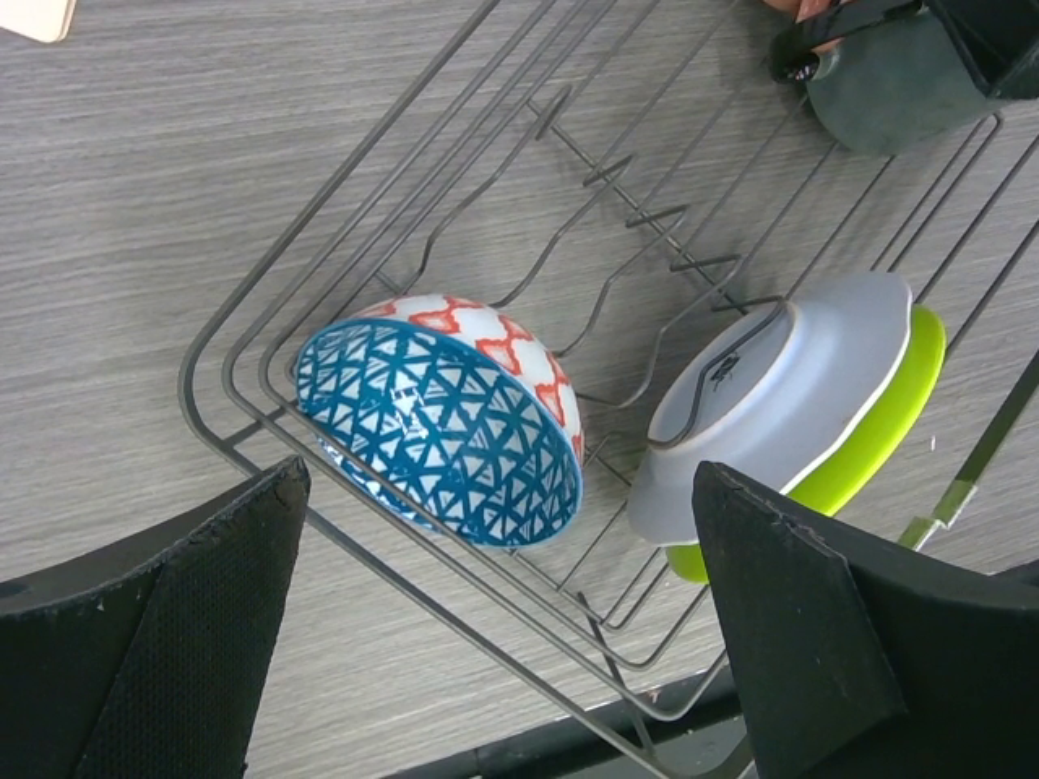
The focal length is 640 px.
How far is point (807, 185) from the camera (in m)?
0.359
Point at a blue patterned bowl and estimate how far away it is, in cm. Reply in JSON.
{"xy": [409, 398], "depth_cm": 28.5}
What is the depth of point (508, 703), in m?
0.336
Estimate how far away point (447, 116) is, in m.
0.281
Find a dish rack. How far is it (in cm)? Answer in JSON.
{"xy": [690, 198], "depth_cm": 34.2}
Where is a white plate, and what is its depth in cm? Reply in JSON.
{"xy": [788, 398], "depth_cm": 22.4}
